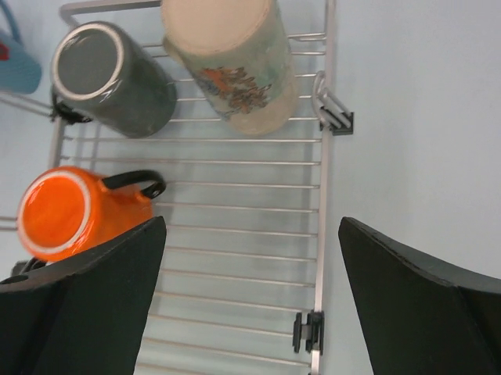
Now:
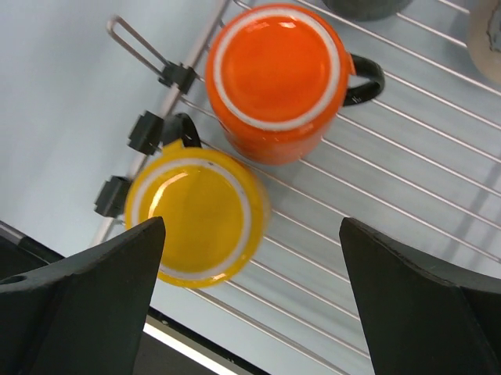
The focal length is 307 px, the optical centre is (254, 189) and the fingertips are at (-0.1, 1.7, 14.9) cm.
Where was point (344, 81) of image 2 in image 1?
[97, 200]
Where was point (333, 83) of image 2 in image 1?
[87, 206]
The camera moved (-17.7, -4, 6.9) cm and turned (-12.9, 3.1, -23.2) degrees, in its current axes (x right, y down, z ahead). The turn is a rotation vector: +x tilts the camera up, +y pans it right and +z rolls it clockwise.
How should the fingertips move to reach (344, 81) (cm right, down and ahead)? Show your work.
Same point in image 1: (97, 200)
Lens distortion: small
Corrected for the turn = (97, 200) rotated by (12.9, -3.1, 23.2) degrees = (92, 60)
Shift in x = 92 - 344 = -252 px
Pixels from centre = 92 - 254 = -162 px
Depth = (focal length × move right - pixels from centre × move ahead) / shift = (307 × (-17.7) - (-162) × 6.9) / (-252) = (-5433.9 - (-1117.8)) / (-252) = -4316.1 / (-252) = 17.1 cm
Right of the camera = (x - centre x) × depth / focal length = (344 - 254) × 17.1 / 307 = 5.0 cm
Down from the camera = (y - centre y) × depth / focal length = (81 - 189) × 17.1 / 307 = -6.0 cm
From the fingertips = (right, down, depth) - fingertips = (5.0, -6.0, 17.1) - (-0.1, 1.7, 14.9) = (5.1, -7.7, 2.2) cm
If I closed now, would that point be between the fingertips? no
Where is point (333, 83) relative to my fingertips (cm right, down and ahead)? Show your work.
Same point in image 1: (87, 206)
Lens distortion: small
Corrected for the turn = (87, 206) rotated by (12.9, -3.1, 23.2) degrees = (80, 61)
Shift in x = 80 - 333 = -253 px
Pixels from centre = 80 - 254 = -174 px
Depth = (focal length × move right - pixels from centre × move ahead) / shift = (307 × (-17.7) - (-174) × 6.9) / (-253) = (-5433.9 - (-1200.6)) / (-253) = -4233.3 / (-253) = 16.7 cm
Right of the camera = (x - centre x) × depth / focal length = (333 - 254) × 16.7 / 307 = 4.3 cm
Down from the camera = (y - centre y) × depth / focal length = (83 - 189) × 16.7 / 307 = -5.8 cm
From the fingertips = (right, down, depth) - fingertips = (4.3, -5.8, 16.7) - (-0.1, 1.7, 14.9) = (4.4, -7.5, 1.8) cm
If I closed now, would that point be between the fingertips? no
